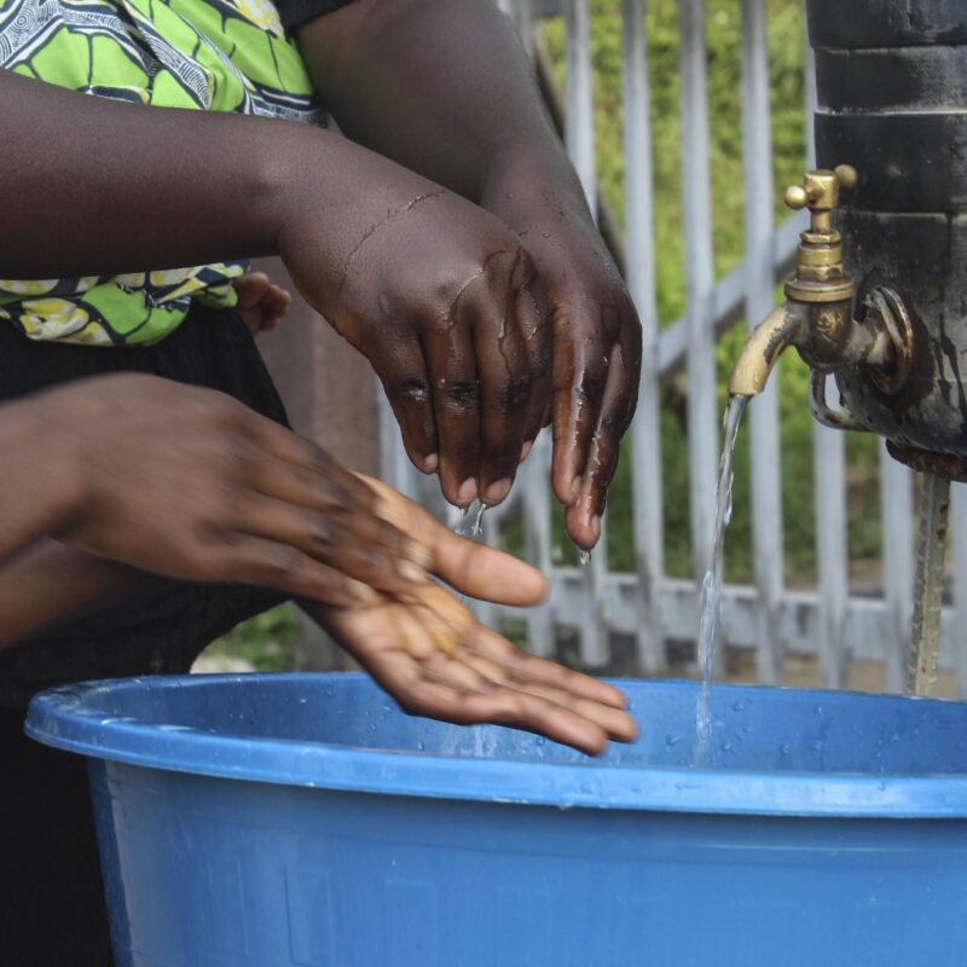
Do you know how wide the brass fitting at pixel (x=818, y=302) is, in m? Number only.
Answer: 0.06
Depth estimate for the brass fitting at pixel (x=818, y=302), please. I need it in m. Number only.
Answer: 1.31
